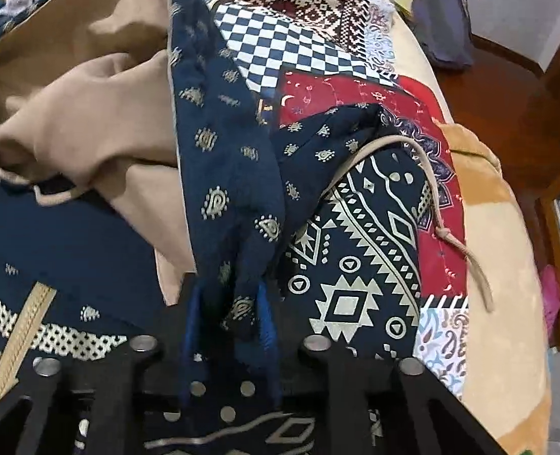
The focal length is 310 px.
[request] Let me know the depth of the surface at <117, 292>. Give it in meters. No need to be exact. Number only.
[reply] 0.14
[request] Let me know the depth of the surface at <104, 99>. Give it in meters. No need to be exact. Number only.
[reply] 0.13
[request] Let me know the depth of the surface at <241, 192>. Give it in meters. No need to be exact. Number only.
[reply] 0.13
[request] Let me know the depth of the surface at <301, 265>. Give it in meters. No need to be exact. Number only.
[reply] 0.17
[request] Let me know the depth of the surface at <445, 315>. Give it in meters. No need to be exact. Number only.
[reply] 0.18
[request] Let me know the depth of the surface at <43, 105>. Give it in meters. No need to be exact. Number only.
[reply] 0.12
